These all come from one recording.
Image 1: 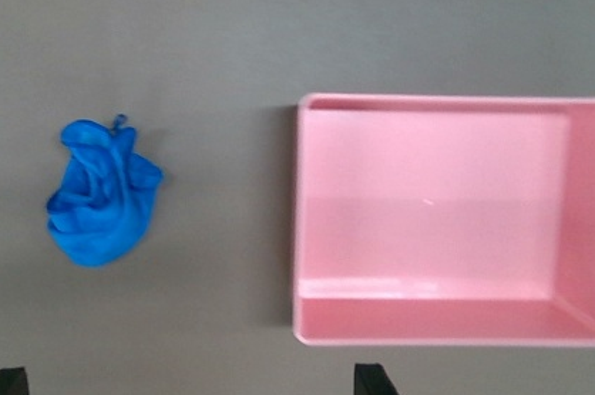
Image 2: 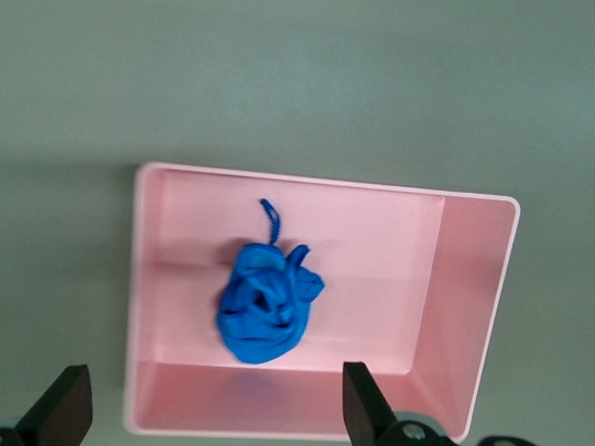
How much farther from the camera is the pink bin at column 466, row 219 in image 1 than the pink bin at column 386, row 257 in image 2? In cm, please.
15.1 centimetres.

